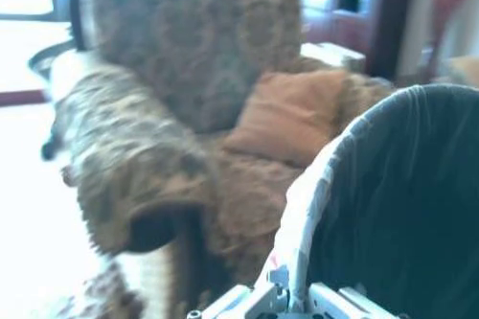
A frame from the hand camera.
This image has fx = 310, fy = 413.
width of the orange-brown cushion located at x=288, y=118: 0.4 m
lens-to-orange-brown cushion located at x=288, y=118 distance: 1.2 m
